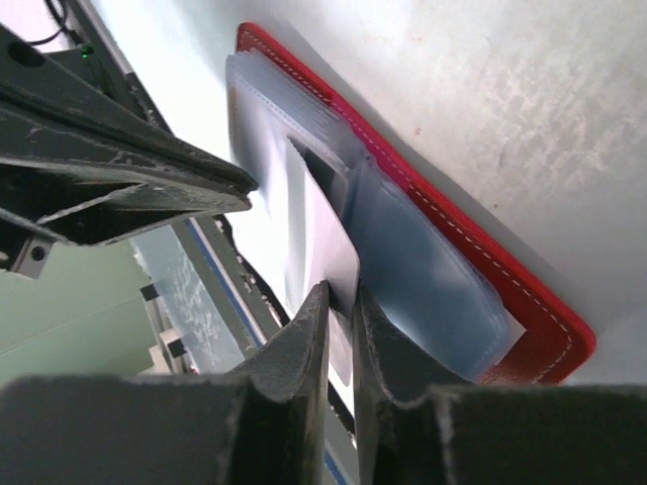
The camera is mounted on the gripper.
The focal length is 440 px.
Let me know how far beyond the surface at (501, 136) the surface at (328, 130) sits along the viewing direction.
With the surface at (501, 136) set to zero depth, the surface at (328, 130) sits at 38 mm.
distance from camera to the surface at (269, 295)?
The depth of the surface at (269, 295) is 270 mm.
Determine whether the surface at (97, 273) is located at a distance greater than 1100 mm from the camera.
yes
